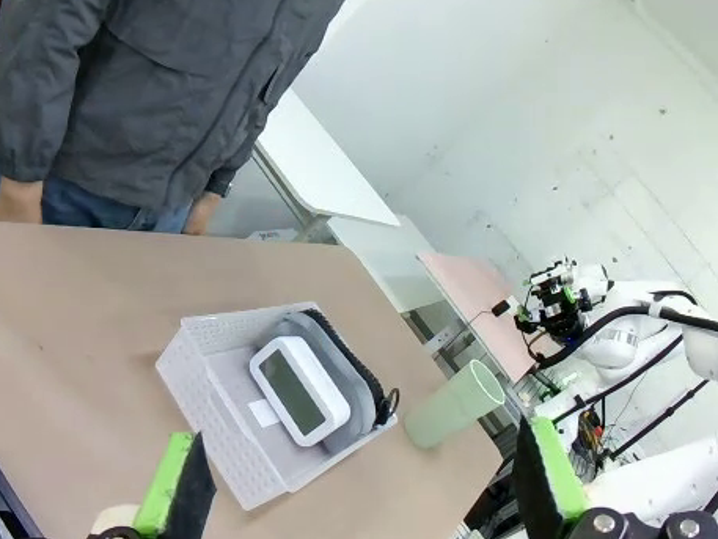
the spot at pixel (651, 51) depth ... 354.8 cm
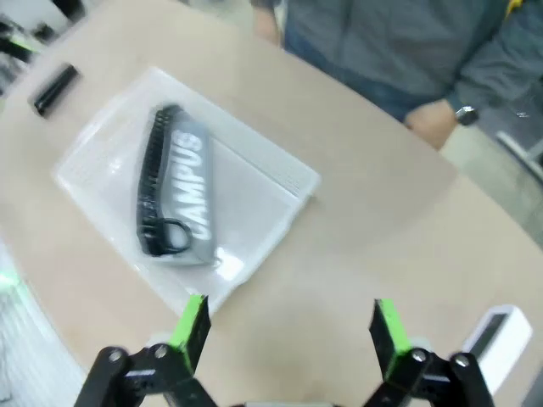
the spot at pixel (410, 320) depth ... 32.8 cm
